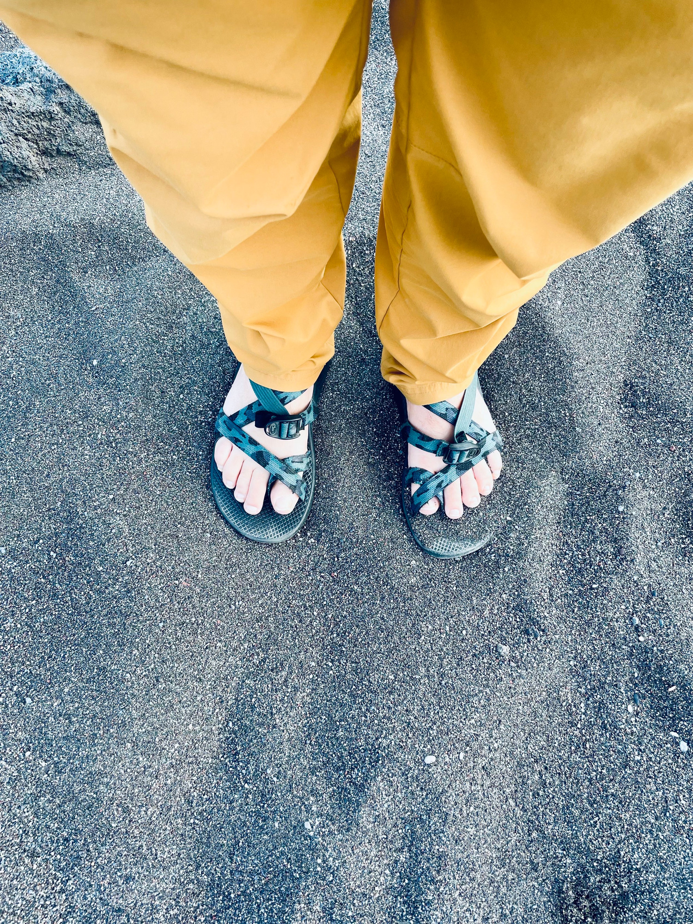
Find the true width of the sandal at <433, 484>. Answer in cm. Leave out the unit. 9.3
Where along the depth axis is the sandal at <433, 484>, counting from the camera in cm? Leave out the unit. 60.4
